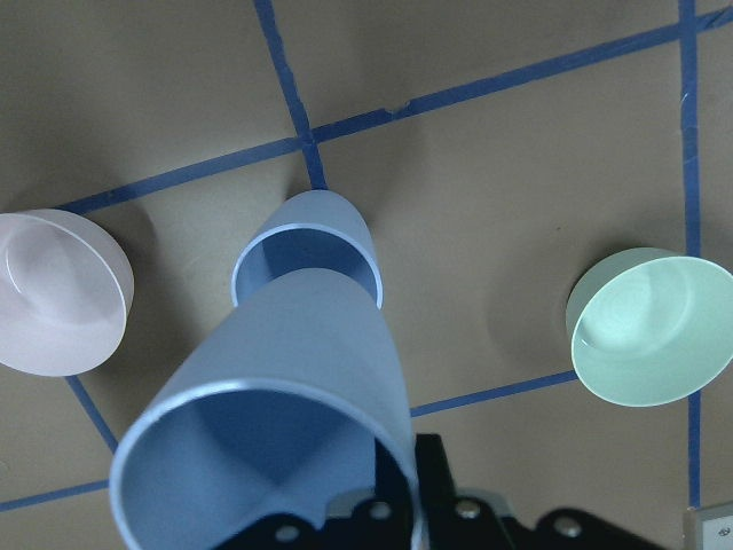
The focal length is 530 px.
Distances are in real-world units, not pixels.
- Give me the direct distance from the spot at (387, 445) to the spot at (452, 279).
- 26.4 cm
- The spot at (112, 409) is how far from the camera?
- 43.2 cm
- Along the viewing direction, how far away is the spot at (452, 279)?
- 38.8 cm
